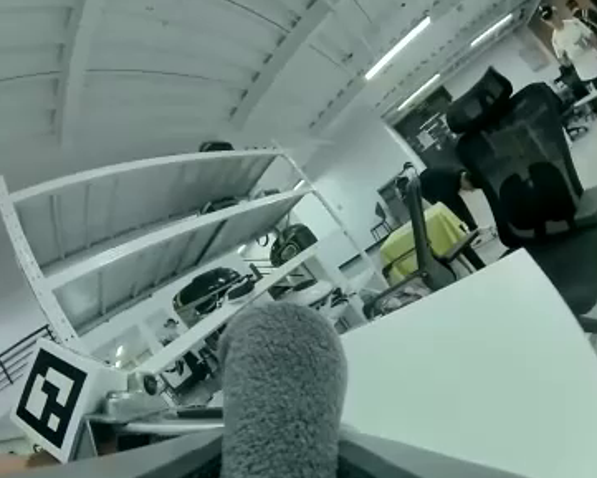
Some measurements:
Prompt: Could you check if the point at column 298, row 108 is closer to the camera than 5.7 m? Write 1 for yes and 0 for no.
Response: 1

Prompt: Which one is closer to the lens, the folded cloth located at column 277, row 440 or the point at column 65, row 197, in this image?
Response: the folded cloth located at column 277, row 440

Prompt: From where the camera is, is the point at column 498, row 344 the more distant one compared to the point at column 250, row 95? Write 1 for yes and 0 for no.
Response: 0

